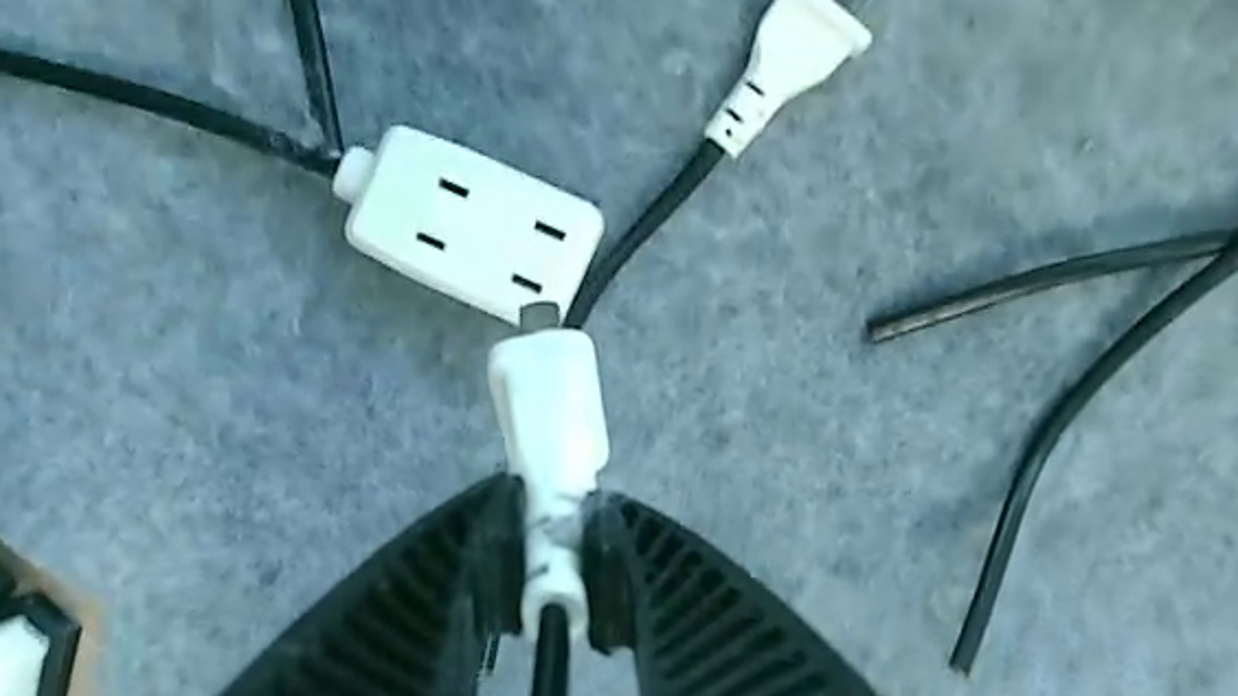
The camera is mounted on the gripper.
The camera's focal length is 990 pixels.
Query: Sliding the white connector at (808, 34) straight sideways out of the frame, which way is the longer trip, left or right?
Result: left
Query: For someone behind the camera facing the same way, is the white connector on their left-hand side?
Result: no
